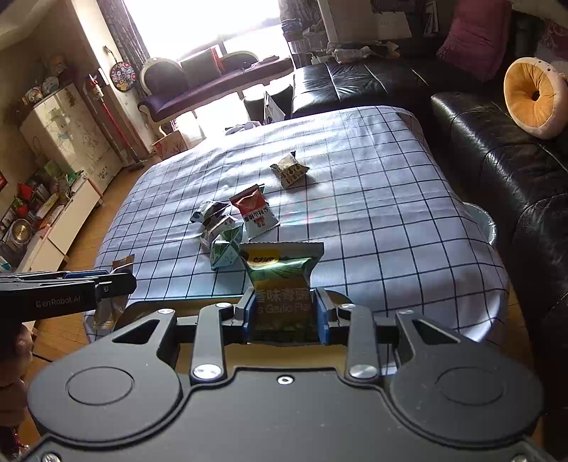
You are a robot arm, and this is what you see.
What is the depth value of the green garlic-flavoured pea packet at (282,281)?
Roughly 0.13 m.
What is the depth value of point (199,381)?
Roughly 0.05 m.
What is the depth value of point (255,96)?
Roughly 1.83 m.
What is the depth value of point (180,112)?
Roughly 2.39 m.
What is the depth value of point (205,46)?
Roughly 2.40 m.
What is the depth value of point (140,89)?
Roughly 2.32 m.
